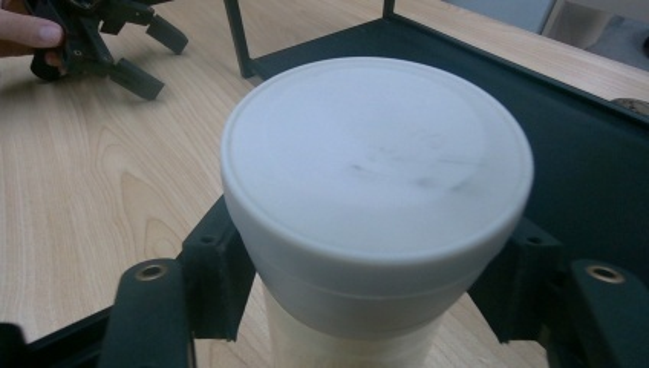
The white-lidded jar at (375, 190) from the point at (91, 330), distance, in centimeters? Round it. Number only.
6

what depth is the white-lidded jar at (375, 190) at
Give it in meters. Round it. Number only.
0.06

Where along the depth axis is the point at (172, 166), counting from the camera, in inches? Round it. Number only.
10

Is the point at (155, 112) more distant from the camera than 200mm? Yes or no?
yes

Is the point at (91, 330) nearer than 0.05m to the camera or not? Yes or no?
no

